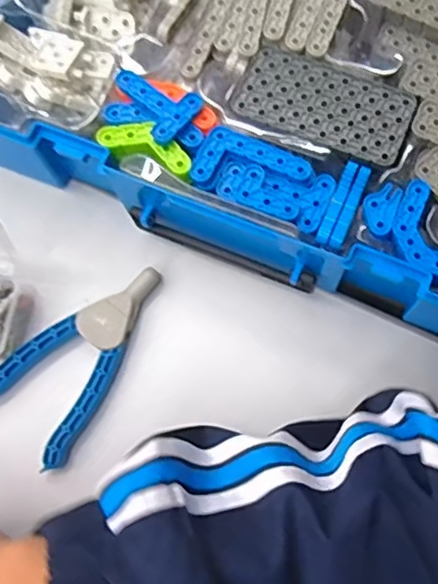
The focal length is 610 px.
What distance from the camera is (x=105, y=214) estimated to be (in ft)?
1.380

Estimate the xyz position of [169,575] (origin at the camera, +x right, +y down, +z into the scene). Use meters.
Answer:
(-0.019, 0.112, 0.241)

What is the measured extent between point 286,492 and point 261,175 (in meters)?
0.178

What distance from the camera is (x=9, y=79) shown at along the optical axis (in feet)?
1.197

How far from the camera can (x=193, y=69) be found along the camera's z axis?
0.380m

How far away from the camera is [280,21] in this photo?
0.379m

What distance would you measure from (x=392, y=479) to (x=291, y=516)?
5.3cm

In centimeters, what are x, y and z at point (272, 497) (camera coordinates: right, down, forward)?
(2.5, 9.2, 27.0)

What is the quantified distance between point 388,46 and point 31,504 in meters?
0.358

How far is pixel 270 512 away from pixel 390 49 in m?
0.291

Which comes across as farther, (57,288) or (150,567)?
(57,288)

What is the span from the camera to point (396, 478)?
27.7 cm

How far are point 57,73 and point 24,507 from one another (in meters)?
0.254

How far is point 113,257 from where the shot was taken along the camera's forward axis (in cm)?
41.3

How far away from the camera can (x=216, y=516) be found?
0.887 ft

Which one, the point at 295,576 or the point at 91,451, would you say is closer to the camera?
the point at 295,576

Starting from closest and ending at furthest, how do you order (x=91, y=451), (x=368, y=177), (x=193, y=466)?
(x=193, y=466) → (x=368, y=177) → (x=91, y=451)

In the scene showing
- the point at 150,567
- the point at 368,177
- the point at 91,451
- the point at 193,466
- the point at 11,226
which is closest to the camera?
the point at 150,567

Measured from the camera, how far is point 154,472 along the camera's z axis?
26.3cm

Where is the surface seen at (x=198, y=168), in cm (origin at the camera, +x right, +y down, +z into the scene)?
(-1.1, -7.0, 35.3)

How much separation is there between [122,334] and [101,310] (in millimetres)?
20

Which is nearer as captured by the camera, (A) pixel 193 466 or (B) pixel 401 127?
(A) pixel 193 466

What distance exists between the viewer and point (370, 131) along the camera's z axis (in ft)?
1.155
